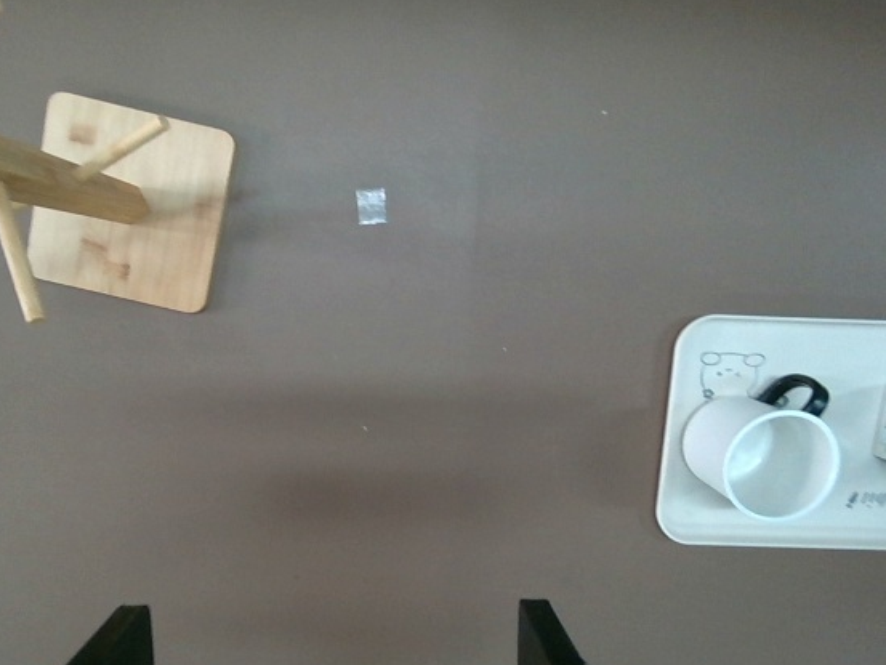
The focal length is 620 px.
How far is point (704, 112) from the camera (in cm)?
53.2
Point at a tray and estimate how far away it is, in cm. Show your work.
Pixel: (728, 354)
Endpoints: (770, 545), (777, 317)
Size in the image = √((777 - 770)² + (545 - 317)²) = 228 px
Physical size ≈ 21.9 cm
Depth = focal length × physical size / size in the image = 620 × 21.9 / 228 = 59.6 cm
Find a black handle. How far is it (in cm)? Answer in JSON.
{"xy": [784, 383], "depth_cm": 55.7}
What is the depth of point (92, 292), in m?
0.556
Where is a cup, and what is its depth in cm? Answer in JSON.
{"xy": [766, 455], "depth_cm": 58.4}
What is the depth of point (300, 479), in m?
0.586
